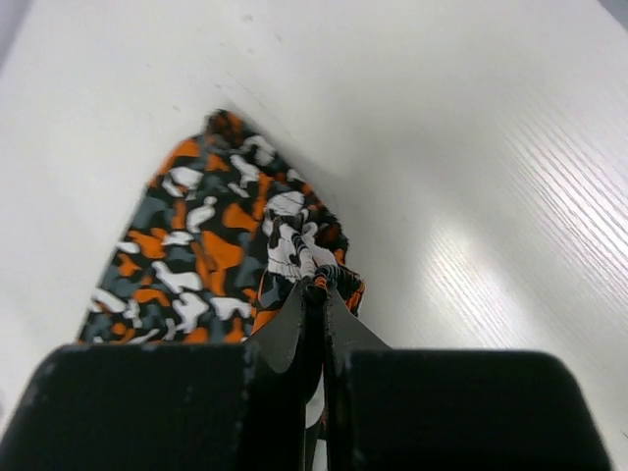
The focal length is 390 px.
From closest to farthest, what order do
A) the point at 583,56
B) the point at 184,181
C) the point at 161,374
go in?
the point at 161,374 < the point at 583,56 < the point at 184,181

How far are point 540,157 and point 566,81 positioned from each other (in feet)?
0.17

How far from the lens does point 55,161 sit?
0.47 meters

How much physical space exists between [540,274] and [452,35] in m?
0.19

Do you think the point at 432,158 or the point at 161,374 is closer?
the point at 161,374

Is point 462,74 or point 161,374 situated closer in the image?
point 161,374

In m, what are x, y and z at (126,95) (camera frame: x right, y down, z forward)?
(-0.224, -0.160, 0.408)

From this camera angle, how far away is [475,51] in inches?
10.89

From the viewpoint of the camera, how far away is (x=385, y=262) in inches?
12.94

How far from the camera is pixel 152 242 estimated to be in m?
0.39

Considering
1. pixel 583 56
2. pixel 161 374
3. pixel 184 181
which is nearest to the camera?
pixel 161 374

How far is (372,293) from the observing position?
33.7 cm

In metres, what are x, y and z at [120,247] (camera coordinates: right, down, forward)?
(-0.229, 0.010, 0.407)

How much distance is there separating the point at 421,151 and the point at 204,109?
22.2cm

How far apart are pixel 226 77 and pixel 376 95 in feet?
0.50

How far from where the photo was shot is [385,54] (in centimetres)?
30.2

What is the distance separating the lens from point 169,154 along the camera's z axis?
0.40 meters

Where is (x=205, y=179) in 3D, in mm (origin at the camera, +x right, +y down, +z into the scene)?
(-111, -55, 340)

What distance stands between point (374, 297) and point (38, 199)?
18.89 inches

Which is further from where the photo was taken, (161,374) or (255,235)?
(255,235)

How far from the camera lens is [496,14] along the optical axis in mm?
268

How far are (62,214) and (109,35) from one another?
0.775ft

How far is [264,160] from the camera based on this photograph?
32.7cm
